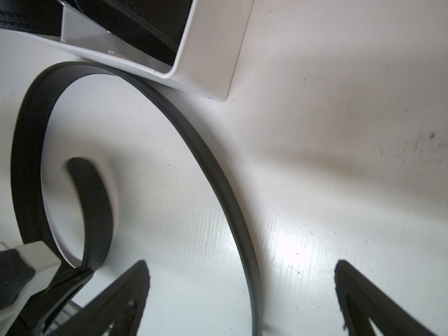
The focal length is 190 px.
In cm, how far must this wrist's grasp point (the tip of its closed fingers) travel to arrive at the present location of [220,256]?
11.9

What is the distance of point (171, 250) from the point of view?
0.234 metres

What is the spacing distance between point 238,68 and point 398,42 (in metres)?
0.128

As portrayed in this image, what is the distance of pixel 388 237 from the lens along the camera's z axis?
14.4cm

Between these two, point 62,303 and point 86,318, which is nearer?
point 86,318

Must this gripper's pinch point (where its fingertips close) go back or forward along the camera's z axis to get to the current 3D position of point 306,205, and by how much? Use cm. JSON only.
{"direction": "forward", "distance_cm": 7.2}

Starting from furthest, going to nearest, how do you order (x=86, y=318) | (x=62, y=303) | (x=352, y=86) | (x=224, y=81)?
(x=62, y=303) → (x=224, y=81) → (x=352, y=86) → (x=86, y=318)

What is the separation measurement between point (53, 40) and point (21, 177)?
10.63 inches

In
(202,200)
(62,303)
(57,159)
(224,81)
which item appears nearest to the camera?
(224,81)

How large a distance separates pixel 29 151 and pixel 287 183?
40.1cm

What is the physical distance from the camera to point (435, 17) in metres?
0.124

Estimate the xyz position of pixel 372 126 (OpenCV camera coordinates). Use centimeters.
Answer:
(12.0, -3.1, 14.3)

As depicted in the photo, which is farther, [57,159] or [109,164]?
[57,159]

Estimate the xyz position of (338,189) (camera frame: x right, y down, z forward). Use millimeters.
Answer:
(99, 17, 156)

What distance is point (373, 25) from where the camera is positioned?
13.9 cm

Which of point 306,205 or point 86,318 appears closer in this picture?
point 86,318

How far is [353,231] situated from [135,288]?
163 mm

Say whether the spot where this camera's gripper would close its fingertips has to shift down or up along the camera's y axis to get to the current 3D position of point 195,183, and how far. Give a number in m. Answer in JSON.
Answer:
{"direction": "up", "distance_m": 0.034}

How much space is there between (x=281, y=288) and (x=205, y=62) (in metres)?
0.202

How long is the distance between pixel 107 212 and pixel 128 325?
21.3 cm

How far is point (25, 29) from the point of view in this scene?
0.582ft

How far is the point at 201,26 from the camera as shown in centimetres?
12.7

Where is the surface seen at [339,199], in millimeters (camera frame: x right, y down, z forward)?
(100, 25, 156)

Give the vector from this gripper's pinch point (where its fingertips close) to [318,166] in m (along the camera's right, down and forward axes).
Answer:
(0.076, -0.051, 0.066)

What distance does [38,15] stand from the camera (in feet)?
0.577

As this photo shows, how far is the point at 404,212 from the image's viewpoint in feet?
0.453

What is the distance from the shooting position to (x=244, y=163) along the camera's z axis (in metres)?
0.188
